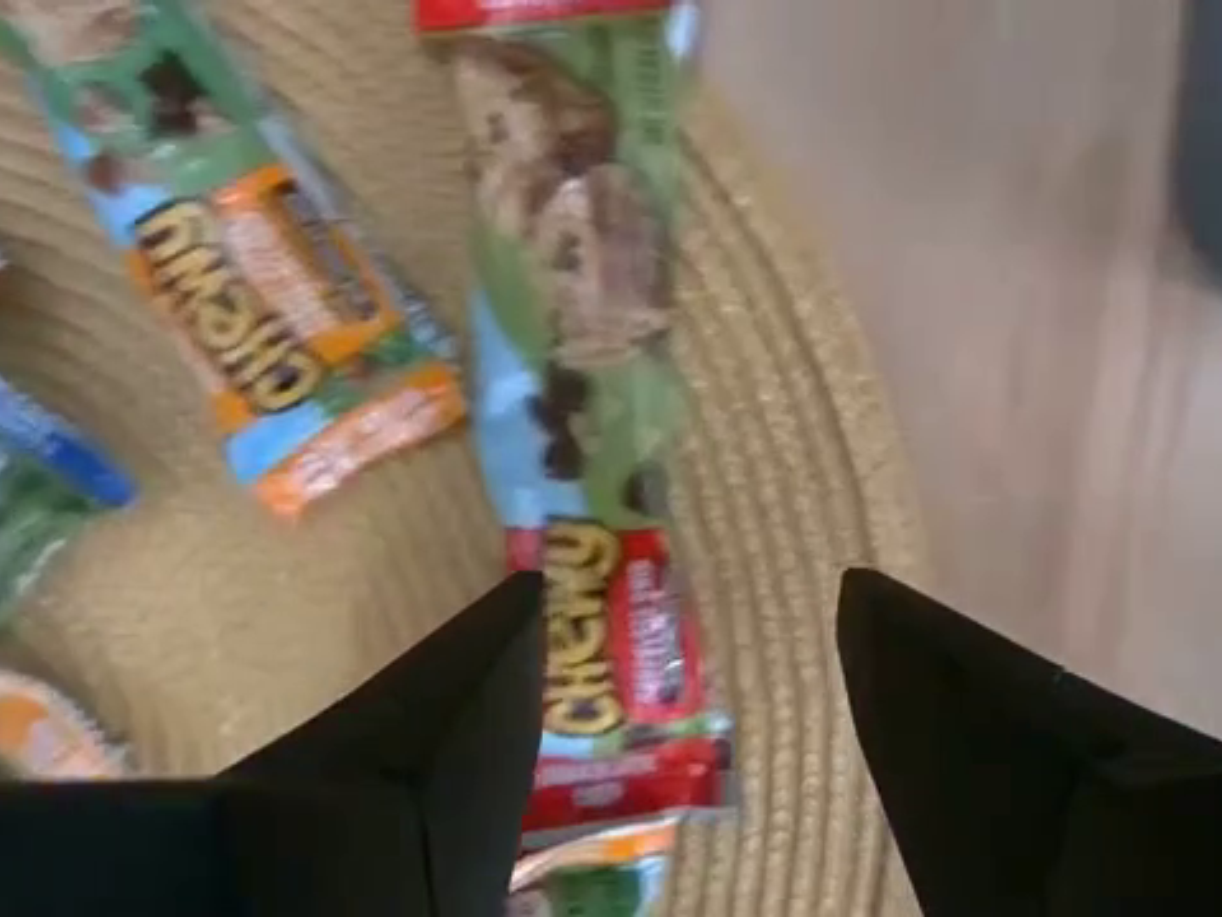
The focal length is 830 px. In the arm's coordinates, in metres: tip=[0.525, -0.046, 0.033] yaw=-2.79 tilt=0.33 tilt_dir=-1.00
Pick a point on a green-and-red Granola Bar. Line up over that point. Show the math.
Green-and-red Granola Bar: pixel (599, 459)
Going straight down, the gripper lands at: (683, 568)
Error right in the picture: about -0.012 m
Error up in the picture: about 0.018 m
Picture right, in the arm's axes = (cos(yaw), sin(yaw)) = (cos(-2.79), sin(-2.79)) = (-0.939, -0.344)
Picture up, in the arm's axes = (-sin(yaw), cos(yaw)) = (0.344, -0.939)
Move = error right * picture right + error up * picture up = -0.012 * (-0.939, -0.344) + 0.018 * (0.344, -0.939) = (0.017, -0.013) m
Target = tip + move = (0.525, -0.046) + (0.017, -0.013) = (0.542, -0.059) m
Length of the move = sqrt(0.017^2 + (-0.013)^2) = 0.021 m
Already lined up (within 0.02 m)? 0.021 >= 0.02, so no
